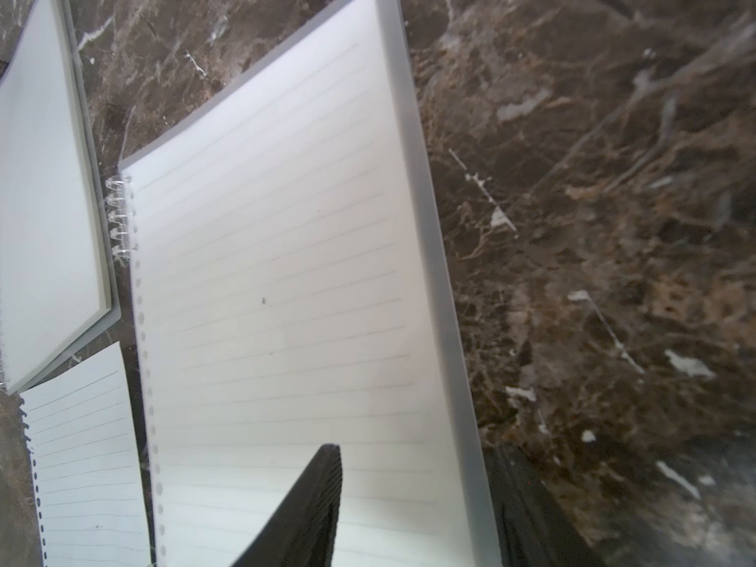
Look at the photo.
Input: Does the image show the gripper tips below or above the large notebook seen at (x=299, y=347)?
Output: below
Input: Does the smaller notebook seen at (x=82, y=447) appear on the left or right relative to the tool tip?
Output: left
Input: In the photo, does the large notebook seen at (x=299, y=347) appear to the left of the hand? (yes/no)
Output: yes
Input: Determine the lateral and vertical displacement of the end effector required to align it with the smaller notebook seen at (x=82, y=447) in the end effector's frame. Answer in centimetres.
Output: left 22.9 centimetres / down 10.6 centimetres
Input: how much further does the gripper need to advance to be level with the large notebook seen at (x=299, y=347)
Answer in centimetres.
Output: about 4.5 centimetres
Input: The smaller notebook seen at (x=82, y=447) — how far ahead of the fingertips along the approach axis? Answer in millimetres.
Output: about 85 millimetres
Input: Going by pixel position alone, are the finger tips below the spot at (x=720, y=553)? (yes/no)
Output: no
